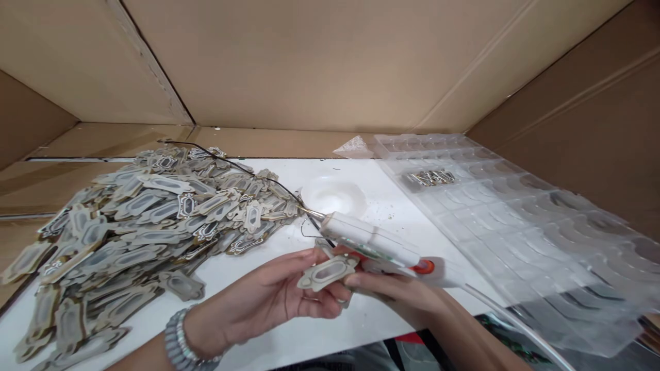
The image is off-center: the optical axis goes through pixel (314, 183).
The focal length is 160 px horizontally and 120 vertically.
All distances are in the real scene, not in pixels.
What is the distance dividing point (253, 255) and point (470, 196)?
468mm

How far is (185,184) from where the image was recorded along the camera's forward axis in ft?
0.740

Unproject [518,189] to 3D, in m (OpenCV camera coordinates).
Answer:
(0.493, 0.019, 0.392)

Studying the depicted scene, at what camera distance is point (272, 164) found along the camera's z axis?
387 mm

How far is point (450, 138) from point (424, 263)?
614 mm

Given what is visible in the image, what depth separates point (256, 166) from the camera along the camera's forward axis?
37.4cm

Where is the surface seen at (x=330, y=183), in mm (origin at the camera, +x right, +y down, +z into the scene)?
(34, -2, 354)

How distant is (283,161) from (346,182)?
167mm

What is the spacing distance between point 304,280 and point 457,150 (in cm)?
59.5

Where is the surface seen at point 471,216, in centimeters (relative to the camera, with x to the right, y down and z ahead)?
(29.9, 8.4, 31.1)

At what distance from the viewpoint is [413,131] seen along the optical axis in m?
0.573

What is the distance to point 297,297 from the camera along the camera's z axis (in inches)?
6.50

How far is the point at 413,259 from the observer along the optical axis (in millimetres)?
116

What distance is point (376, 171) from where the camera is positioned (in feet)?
1.368

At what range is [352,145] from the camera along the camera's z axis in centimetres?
45.3

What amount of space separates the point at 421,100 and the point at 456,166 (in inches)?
10.84

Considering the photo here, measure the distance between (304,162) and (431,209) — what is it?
0.315 meters

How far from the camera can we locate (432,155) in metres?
0.452
